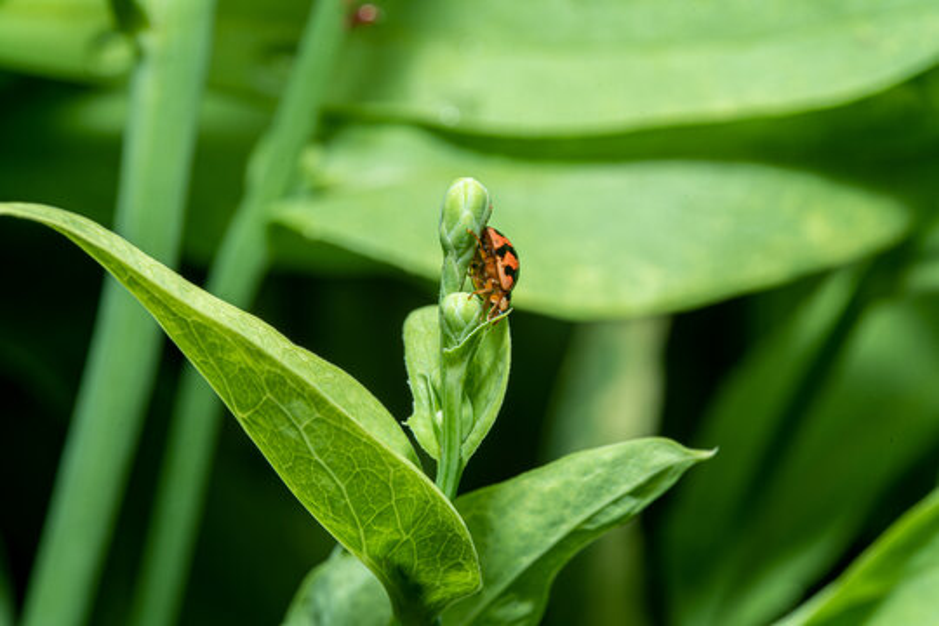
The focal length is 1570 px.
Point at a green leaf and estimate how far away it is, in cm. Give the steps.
Position in the image: (599, 223)
Edges: (286, 202), (896, 239)
Size in pixels = √((896 − 286)² + (239 − 202)²) = 611 px
Actual size ≈ 5.4 cm
Distance = focal length × actual size / size in pixels = 1570 × 5.4 / 611 = 13.9 cm
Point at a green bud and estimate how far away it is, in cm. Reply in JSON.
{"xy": [461, 230], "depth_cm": 8.2}
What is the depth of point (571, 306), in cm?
13.1
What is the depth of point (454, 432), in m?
0.085
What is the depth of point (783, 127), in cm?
14.2
